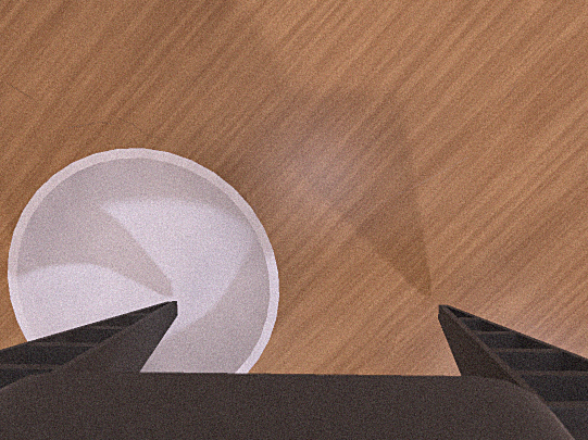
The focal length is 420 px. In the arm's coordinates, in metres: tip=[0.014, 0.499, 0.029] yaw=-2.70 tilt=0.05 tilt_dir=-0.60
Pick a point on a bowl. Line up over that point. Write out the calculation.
Bowl: at (147, 255)
Where the gripper would land: (310, 301)
Error right in the picture ≈ -0.060 m
Error up in the picture ≈ 0.017 m
Picture right, in the arm's axes = (cos(yaw), sin(yaw)) = (cos(-2.70), sin(-2.70)) = (-0.904, -0.427)
Picture up, in the arm's axes = (-sin(yaw), cos(yaw)) = (0.427, -0.904)
Move = error right × picture right + error up × picture up = -0.060 × (-0.904, -0.427) + 0.017 × (0.427, -0.904) = (0.061, 0.010) m
New position = tip + move = (0.014, 0.499) + (0.061, 0.010) = (0.075, 0.509) m
Distance to move = √(0.061² + 0.010²) = 0.062 m
Lined up to begin with (within 0.02 m)? 0.062 ≥ 0.02, so no
